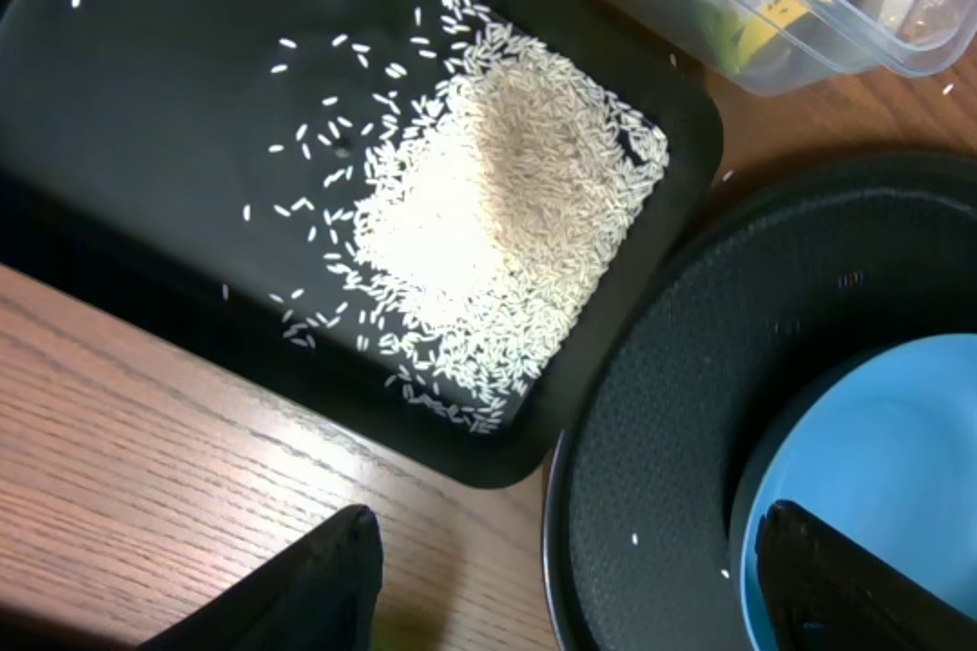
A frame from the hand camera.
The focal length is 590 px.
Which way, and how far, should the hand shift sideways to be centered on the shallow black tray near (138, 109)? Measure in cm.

17.2cm to the left

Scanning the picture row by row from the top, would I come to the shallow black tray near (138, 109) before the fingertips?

yes

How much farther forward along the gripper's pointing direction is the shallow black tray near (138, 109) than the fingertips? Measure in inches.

6.9in

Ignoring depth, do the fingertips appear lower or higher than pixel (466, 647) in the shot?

higher

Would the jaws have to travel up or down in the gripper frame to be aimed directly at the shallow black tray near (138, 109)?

up

